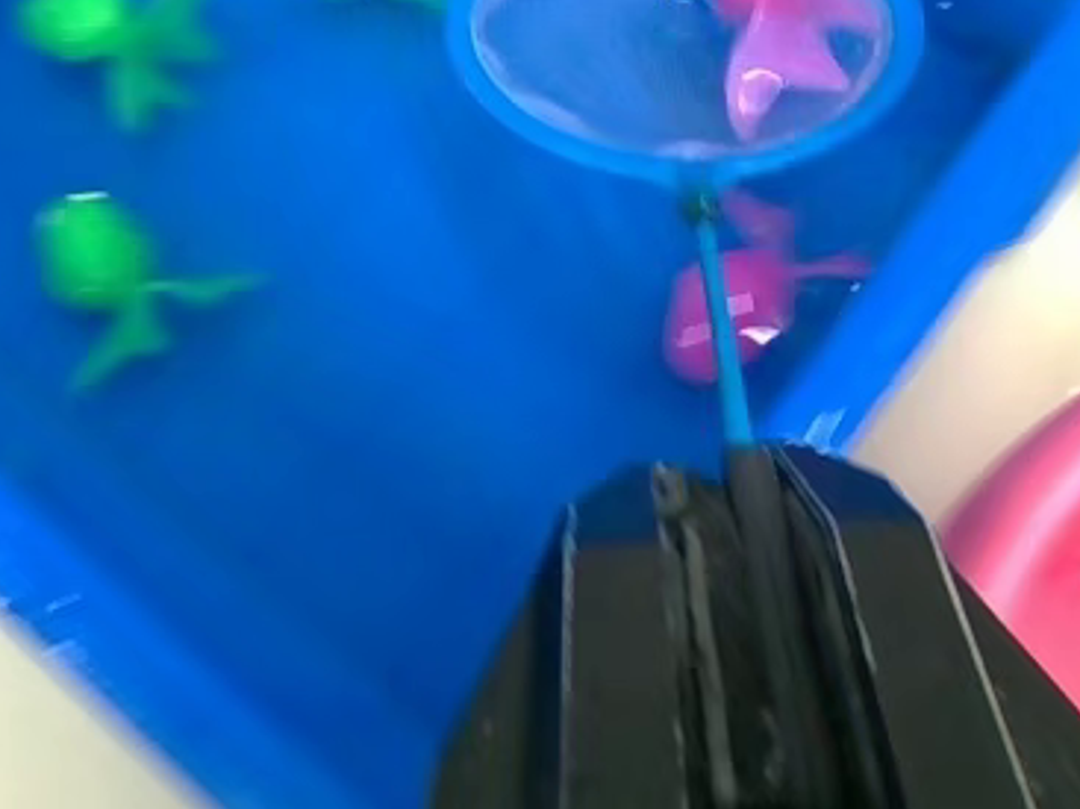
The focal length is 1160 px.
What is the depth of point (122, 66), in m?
0.231
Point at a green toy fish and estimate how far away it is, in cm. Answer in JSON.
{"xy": [80, 19], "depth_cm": 22.9}
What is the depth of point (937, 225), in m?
0.151
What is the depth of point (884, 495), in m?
0.077
